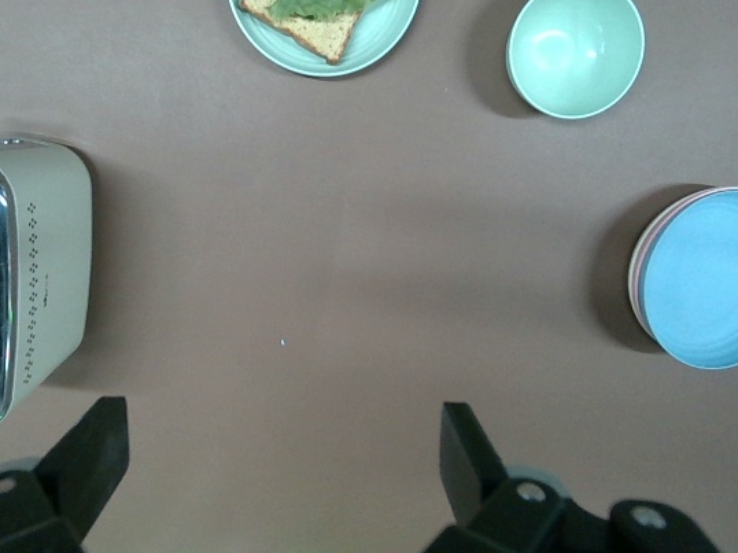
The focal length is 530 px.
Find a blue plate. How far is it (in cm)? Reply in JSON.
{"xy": [696, 275], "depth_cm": 59.1}
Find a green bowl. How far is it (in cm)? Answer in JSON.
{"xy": [575, 48], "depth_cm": 55.5}
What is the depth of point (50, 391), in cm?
63.2
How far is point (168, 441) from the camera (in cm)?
64.5
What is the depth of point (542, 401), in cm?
64.1
